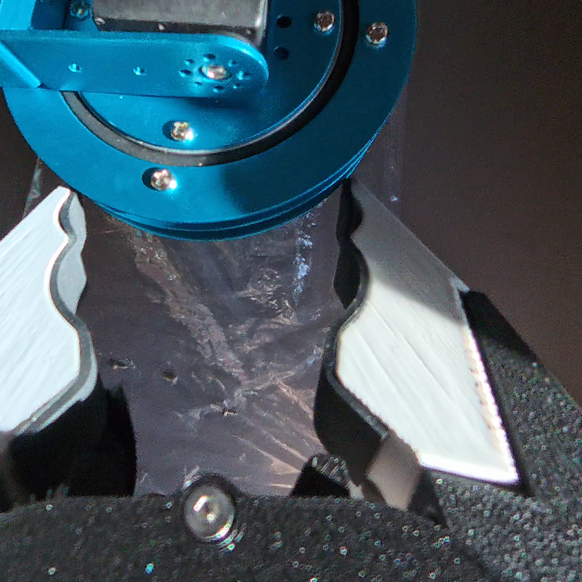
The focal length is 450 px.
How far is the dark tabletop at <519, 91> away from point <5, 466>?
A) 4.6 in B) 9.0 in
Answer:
B) 9.0 in
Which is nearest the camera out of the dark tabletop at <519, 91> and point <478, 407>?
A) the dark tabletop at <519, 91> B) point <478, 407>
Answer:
B) point <478, 407>
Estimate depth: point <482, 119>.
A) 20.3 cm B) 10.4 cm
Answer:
A) 20.3 cm
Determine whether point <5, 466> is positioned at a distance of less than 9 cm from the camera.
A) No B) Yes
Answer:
B) Yes
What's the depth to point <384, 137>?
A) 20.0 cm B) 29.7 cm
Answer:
A) 20.0 cm
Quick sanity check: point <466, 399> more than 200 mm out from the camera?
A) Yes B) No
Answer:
B) No
